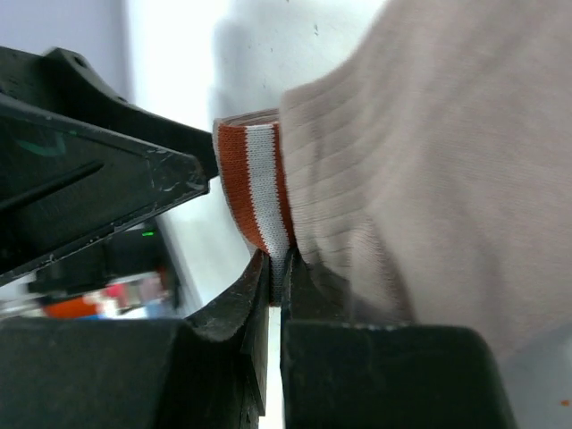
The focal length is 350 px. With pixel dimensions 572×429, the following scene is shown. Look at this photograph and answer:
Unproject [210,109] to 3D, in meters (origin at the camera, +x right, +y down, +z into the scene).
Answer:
(-0.055, -0.069, 0.233)

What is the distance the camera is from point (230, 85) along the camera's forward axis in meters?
0.198

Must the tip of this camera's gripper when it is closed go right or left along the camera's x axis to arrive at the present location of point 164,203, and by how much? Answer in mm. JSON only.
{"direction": "left", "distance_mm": 40}

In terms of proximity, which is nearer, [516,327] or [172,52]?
[516,327]

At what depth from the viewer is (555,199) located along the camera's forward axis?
0.221 ft

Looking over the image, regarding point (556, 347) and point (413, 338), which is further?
point (556, 347)

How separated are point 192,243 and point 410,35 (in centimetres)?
28.4

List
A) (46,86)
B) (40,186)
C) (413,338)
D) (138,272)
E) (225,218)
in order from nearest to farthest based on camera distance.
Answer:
(413,338) < (40,186) < (46,86) < (225,218) < (138,272)

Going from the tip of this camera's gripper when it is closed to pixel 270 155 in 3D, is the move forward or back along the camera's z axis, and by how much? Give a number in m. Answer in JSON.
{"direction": "back", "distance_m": 0.023}

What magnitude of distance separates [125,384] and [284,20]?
0.476ft

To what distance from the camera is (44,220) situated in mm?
123

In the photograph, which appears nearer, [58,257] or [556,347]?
[556,347]

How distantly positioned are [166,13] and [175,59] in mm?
42

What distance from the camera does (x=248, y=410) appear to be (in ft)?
0.241

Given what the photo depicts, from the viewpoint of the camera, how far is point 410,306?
9.5 centimetres

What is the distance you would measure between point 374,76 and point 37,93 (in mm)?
174

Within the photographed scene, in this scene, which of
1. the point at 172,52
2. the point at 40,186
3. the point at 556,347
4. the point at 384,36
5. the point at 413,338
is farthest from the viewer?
the point at 172,52

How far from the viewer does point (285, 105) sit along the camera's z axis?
4.88 inches

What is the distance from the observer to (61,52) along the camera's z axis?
7.44 inches

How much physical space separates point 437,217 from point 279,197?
5.9cm

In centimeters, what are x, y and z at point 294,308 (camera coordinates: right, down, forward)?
(0.0, 2.3, 8.4)

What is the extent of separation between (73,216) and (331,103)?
9.8 cm

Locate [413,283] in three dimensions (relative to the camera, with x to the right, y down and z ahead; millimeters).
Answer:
(32, 19, 94)

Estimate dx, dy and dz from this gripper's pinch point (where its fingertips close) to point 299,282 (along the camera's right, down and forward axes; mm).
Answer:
(7, 2, -47)

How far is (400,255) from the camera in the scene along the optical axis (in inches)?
3.75

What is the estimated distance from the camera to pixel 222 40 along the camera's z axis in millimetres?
198

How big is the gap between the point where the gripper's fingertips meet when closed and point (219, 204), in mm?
110
